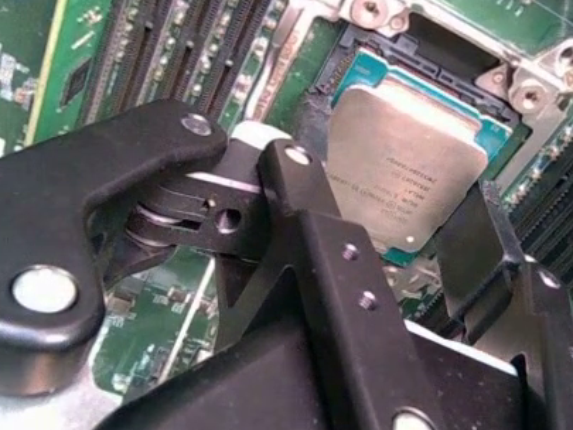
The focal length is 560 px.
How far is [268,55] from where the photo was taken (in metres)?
0.14

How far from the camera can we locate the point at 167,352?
8.35 inches

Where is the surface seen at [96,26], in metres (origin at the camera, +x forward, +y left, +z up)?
(0.130, 0.042, 0.043)

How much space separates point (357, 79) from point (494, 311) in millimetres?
64

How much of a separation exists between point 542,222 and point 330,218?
10.0 cm

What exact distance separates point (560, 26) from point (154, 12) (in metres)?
0.10

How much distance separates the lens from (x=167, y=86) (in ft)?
0.48

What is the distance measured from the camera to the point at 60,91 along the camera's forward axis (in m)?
0.13

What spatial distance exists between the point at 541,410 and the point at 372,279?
3.1 cm

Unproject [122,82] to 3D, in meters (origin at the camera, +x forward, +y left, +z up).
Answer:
(0.146, 0.041, 0.033)

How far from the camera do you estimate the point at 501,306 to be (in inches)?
4.52

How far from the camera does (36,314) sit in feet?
0.20

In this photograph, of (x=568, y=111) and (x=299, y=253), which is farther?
(x=568, y=111)

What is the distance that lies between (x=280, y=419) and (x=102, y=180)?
4.3 centimetres

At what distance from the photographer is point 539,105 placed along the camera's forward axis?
134 mm

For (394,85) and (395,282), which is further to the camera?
(395,282)

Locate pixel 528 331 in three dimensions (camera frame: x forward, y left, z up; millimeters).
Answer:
(98, -44, -21)

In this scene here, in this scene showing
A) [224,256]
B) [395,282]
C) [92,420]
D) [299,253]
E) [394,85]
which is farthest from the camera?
[395,282]

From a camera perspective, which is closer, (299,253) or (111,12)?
(299,253)

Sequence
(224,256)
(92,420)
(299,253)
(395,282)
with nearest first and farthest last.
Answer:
(92,420), (299,253), (224,256), (395,282)

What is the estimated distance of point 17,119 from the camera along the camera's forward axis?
160mm

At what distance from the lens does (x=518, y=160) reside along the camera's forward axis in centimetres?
15.0

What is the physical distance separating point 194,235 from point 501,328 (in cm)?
6.4
